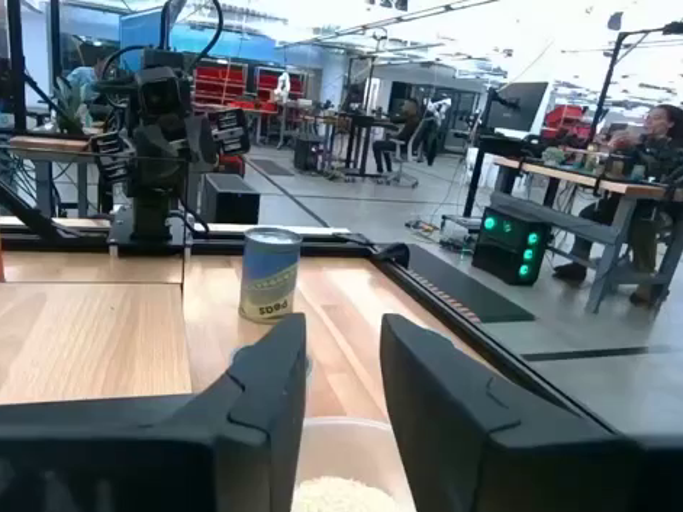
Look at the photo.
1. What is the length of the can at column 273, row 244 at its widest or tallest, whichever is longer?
Approx. 111 mm
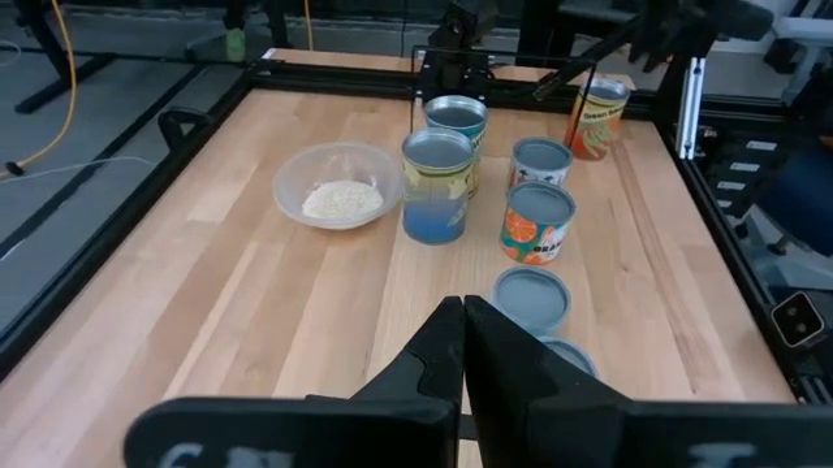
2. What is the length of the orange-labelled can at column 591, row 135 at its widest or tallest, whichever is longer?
Approx. 113 mm
